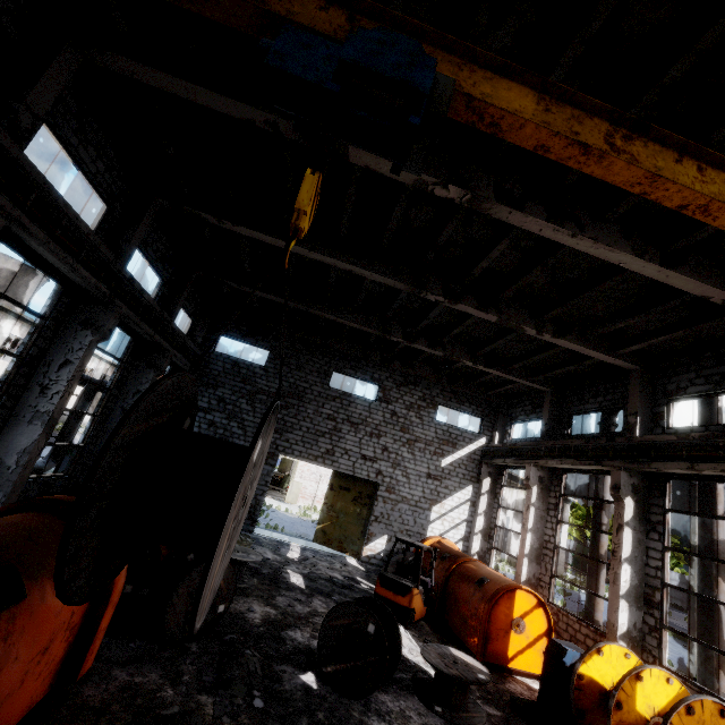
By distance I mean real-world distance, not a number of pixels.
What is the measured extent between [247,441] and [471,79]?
57.8 ft

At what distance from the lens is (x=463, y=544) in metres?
19.3

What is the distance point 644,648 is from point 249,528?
1532cm

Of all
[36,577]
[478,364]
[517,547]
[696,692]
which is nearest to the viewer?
[36,577]

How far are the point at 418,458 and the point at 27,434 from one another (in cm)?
1620

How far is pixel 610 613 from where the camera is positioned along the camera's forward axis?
10789 millimetres

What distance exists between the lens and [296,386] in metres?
19.7

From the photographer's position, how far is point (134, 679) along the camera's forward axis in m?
5.86

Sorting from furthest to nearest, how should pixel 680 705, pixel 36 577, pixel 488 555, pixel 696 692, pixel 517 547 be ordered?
pixel 517 547, pixel 488 555, pixel 696 692, pixel 680 705, pixel 36 577

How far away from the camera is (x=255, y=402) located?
19.1 metres

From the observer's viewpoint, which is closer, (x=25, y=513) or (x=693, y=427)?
(x=25, y=513)

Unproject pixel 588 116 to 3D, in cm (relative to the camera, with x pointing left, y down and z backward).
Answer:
(-272, -297, -436)

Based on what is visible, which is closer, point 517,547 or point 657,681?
point 657,681

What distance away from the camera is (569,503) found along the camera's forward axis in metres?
39.7

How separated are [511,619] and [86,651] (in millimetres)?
10456

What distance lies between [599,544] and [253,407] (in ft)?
53.8

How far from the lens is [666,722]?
5785 millimetres

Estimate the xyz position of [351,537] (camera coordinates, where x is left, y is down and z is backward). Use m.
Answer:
(0.56, 9.14, -18.94)

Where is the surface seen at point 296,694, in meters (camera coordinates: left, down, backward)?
(1.20, 6.04, -6.59)

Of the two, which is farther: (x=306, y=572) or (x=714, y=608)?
(x=306, y=572)

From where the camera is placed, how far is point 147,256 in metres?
12.7

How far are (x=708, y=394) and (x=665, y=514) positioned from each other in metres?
3.84

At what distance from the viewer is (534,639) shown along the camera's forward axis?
417 inches
